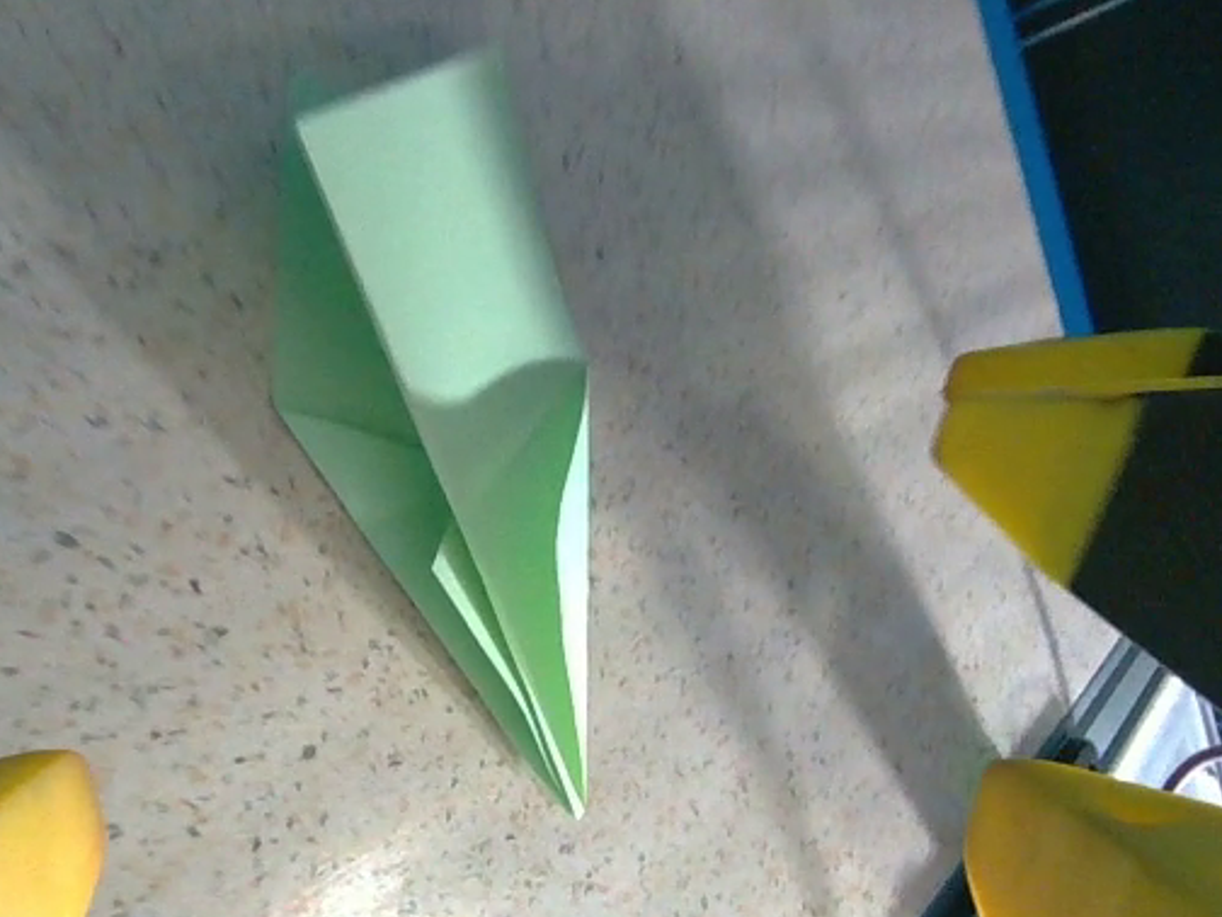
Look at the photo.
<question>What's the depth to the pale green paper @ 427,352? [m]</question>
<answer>Roughly 0.224m</answer>
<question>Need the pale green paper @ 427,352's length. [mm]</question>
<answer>Roughly 178mm</answer>
